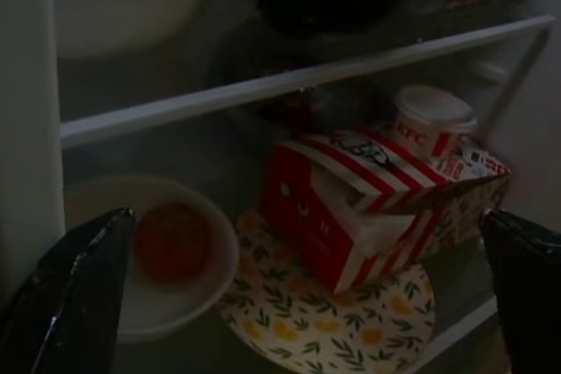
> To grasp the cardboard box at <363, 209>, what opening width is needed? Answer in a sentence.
The real-world width of the cardboard box at <363, 209> is close to 100mm.
